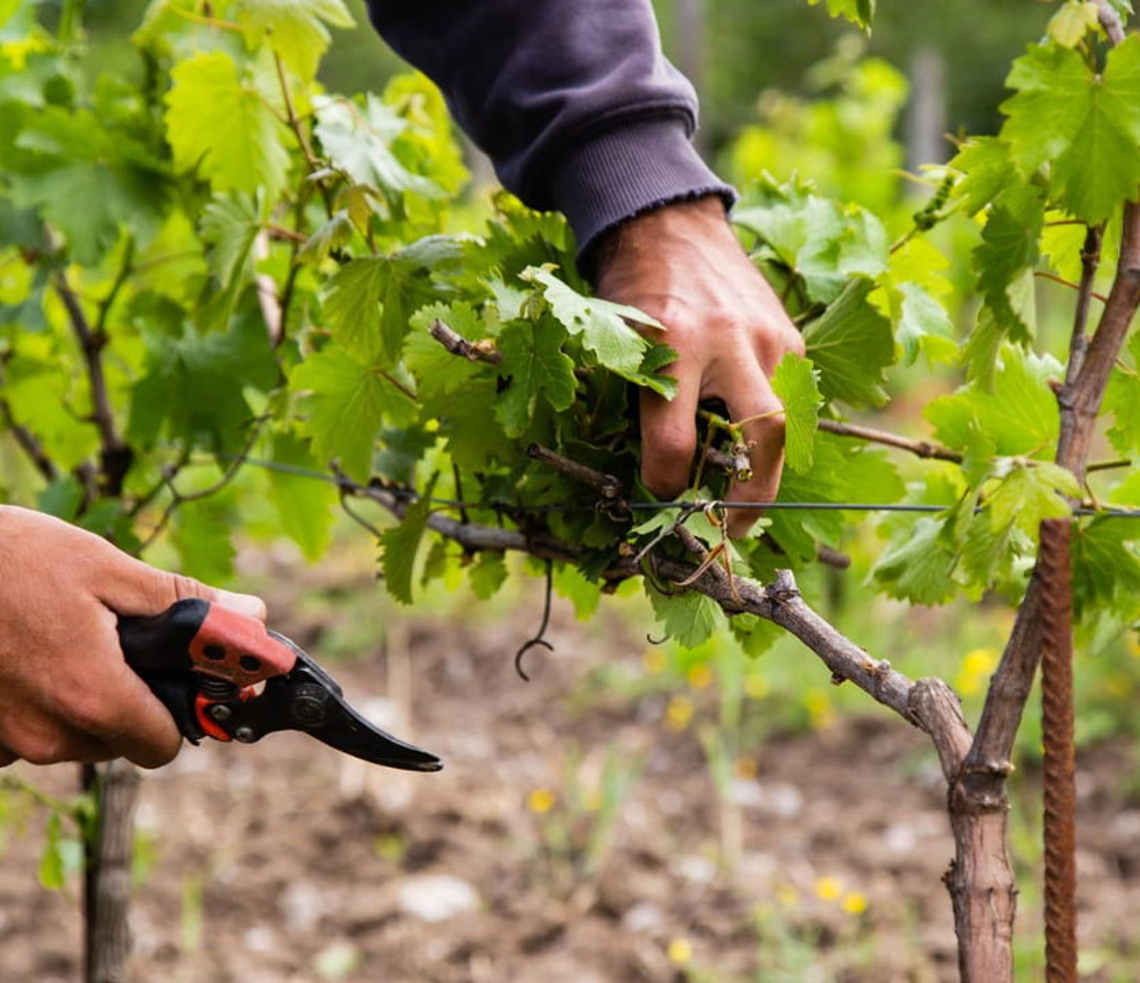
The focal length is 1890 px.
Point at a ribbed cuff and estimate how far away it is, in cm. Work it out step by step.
Pixel: (630, 176)
Opposite edges: (553, 198), (699, 157)
Span in pixels = sqrt((699 - 553)**2 + (198 - 157)**2) = 152 px
Real span ~ 6.8 cm
Distance from the camera = focal length * real span / span in pixels = 1890 * 6.8 / 152 = 84.6 cm
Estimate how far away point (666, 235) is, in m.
0.828
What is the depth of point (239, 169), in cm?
97.6
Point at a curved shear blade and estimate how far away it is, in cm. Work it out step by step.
Pixel: (335, 717)
Opposite edges: (272, 679), (437, 770)
Span in pixels = sqrt((437 - 272)**2 + (770 - 679)**2) = 188 px
Real span ~ 8.0 cm
Distance from the camera = focal length * real span / span in pixels = 1890 * 8.0 / 188 = 80.4 cm
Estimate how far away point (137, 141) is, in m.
1.085
